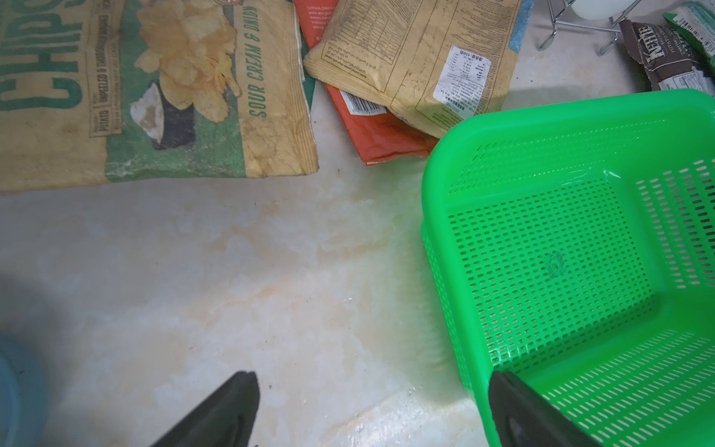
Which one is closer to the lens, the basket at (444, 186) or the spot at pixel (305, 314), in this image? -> the basket at (444, 186)
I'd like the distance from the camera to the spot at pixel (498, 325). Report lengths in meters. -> 0.258 meters
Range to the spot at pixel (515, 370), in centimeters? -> 25.6 centimeters
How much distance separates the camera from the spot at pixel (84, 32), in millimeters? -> 175 millimeters
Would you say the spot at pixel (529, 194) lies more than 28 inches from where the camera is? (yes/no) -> no
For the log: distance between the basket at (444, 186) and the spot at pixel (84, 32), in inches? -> 10.6 inches
